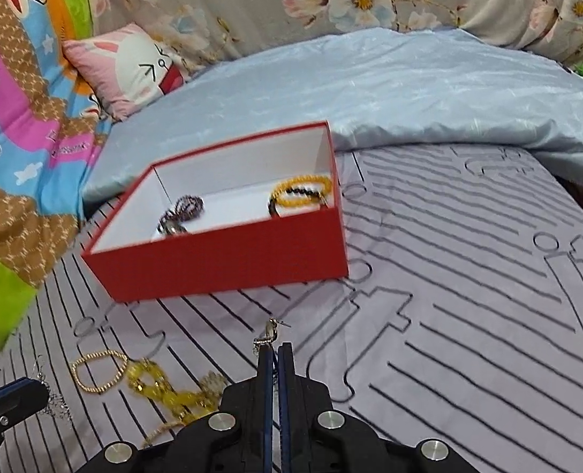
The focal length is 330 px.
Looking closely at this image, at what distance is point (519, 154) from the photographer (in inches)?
14.09

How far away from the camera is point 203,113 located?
62.7 centimetres

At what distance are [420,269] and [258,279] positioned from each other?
12.6cm

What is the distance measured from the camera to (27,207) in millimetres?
433

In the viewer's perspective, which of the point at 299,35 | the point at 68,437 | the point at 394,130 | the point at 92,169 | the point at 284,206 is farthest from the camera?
the point at 299,35

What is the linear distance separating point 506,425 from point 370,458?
14.1 centimetres

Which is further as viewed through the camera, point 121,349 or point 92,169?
point 92,169

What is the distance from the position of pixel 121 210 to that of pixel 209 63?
0.985m

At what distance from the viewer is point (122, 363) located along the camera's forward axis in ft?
0.763

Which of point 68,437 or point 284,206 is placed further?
point 284,206

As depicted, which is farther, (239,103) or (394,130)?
(239,103)

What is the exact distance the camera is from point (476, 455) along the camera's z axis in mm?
128

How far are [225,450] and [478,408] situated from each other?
6.17 inches

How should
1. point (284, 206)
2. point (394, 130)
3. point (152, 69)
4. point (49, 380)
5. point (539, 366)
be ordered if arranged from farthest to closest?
point (152, 69), point (394, 130), point (284, 206), point (49, 380), point (539, 366)

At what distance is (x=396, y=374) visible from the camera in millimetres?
182

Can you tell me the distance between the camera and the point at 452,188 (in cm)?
31.2

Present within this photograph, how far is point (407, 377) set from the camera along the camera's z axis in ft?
0.584

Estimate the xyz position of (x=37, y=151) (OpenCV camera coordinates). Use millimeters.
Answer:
(-513, -194, 520)

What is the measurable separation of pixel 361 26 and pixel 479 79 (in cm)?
60.9

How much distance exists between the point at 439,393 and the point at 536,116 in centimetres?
43.6

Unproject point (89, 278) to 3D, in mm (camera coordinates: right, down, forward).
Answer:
(-239, 44, 338)

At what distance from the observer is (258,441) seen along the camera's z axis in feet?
0.226

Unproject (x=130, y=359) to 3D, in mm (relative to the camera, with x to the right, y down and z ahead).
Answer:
(-130, 98, 233)
